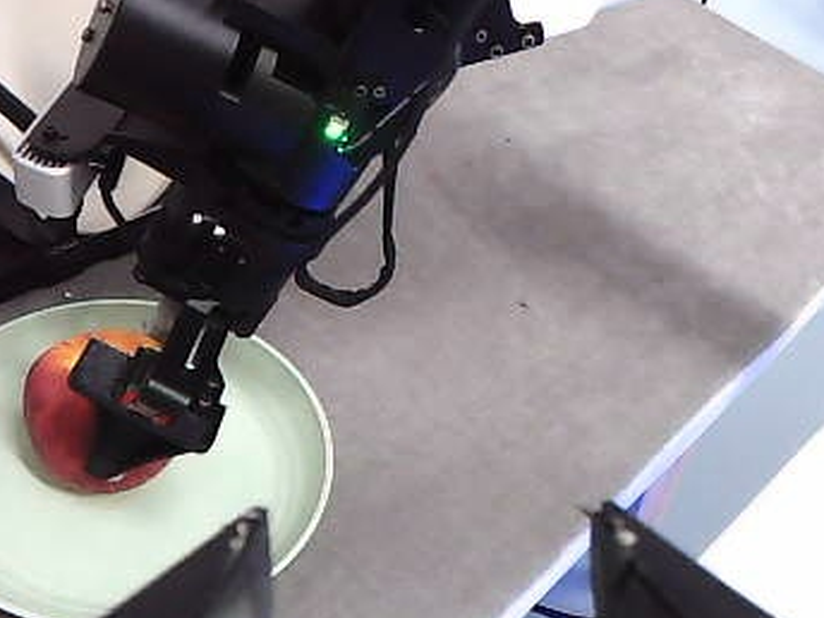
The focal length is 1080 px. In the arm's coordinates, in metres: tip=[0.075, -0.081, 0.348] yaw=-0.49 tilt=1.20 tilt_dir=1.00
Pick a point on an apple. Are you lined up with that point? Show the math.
Apple: at (92, 415)
Going straight down, the gripper lands: below the picture
Offset right in the picture: about -0.095 m
Offset up in the picture: about 0.252 m
Picture right, in the arm's axes = (cos(yaw), sin(yaw)) = (cos(-0.49), sin(-0.49)) = (0.882, -0.471)
Picture up, in the arm's axes = (-sin(yaw), cos(yaw)) = (0.471, 0.882)
Move = offset right * picture right + offset up * picture up = -0.095 * (0.882, -0.471) + 0.252 * (0.471, 0.882) = (0.035, 0.267) m
Target = tip + move = (0.075, -0.081) + (0.035, 0.267) = (0.110, 0.186) m
Length of the move = sqrt(0.035^2 + 0.267^2) = 0.269 m
Lined up (within 0.02 m)? 0.269 >= 0.02, so no
